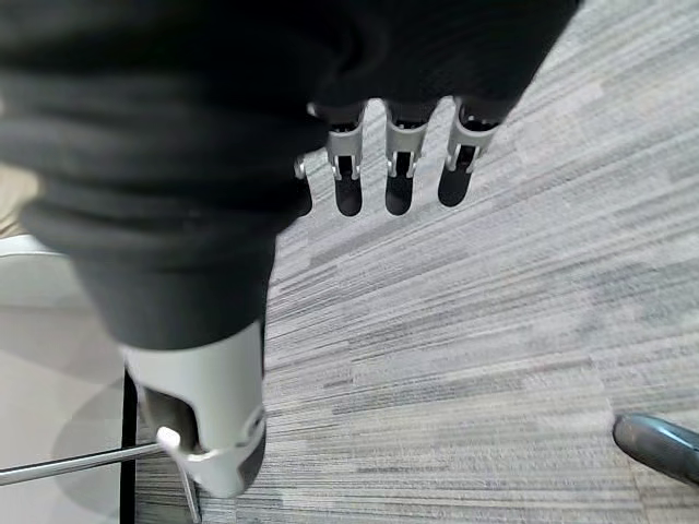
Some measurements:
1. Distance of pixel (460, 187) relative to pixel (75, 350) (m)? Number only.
1.539
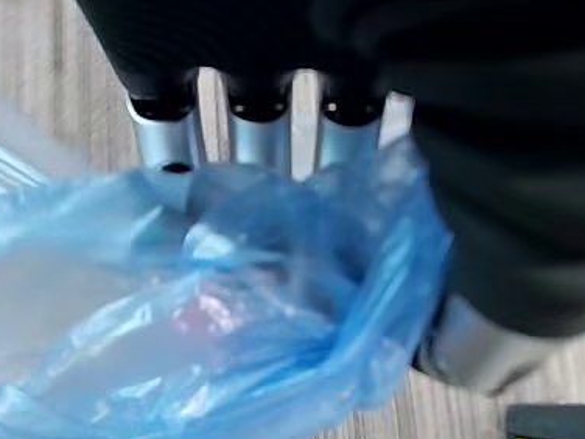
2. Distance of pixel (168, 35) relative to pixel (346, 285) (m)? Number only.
0.058
